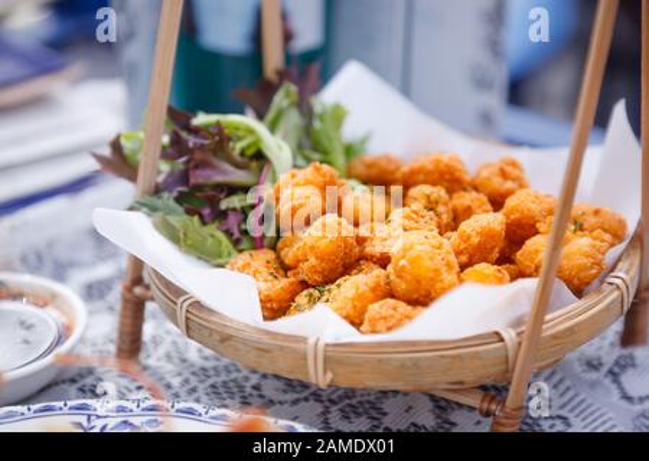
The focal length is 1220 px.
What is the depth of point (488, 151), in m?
0.669
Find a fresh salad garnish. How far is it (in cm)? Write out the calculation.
Location: (232, 164)
Edge pixels: (143, 211), (342, 107)
Apparent span = √((342 - 143)² + (211 - 107)²) = 225 px
Real span ≈ 11.7 cm
Distance = focal length · real span / apparent span = 1220 · 11.7 / 225 = 63.4 cm
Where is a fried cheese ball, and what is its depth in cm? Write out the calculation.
Location: (570, 260)
Edge pixels: (517, 255), (605, 262)
Apparent span = √((605 - 517)² + (262 - 255)²) = 88 px
Real span ≈ 4.0 cm
Distance = focal length · real span / apparent span = 1220 · 4.0 / 88 = 55.5 cm
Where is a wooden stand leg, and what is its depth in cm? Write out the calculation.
Location: (130, 313)
Edge pixels: (127, 359), (133, 257)
Apparent span = √((133 - 127)² + (359 - 257)²) = 102 px
Real span ≈ 5.2 cm
Distance = focal length · real span / apparent span = 1220 · 5.2 / 102 = 62.2 cm
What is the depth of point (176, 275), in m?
0.542
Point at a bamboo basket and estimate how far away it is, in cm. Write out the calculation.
Location: (404, 356)
Edge pixels: (192, 339), (625, 309)
Apparent span = √((625 - 192)² + (339 - 309)²) = 434 px
Real span ≈ 18.3 cm
Distance = focal length · real span / apparent span = 1220 · 18.3 / 434 = 51.4 cm
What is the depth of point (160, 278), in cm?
56.0
